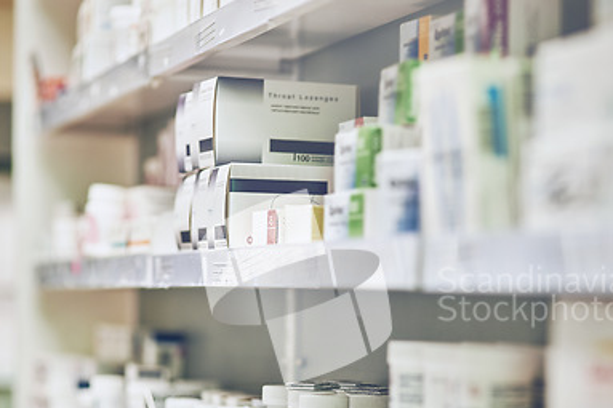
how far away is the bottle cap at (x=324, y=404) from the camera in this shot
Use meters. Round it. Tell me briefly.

About 1.3 metres.

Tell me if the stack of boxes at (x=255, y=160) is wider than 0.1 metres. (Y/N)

Y

